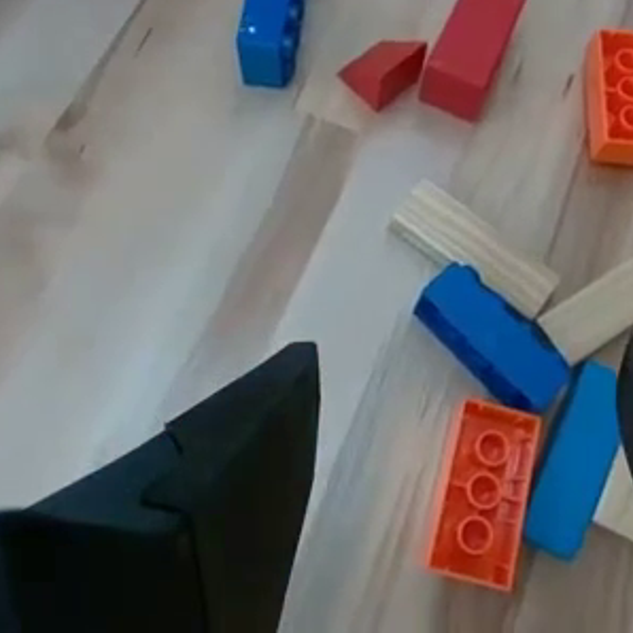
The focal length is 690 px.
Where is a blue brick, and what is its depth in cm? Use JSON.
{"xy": [272, 5], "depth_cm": 30.9}
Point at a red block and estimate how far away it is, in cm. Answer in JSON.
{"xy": [474, 43], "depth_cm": 31.8}
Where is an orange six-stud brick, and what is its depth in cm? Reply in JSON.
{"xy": [627, 96], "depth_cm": 33.8}
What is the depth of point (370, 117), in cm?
33.3
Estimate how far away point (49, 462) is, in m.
0.264
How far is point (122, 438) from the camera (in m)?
0.270
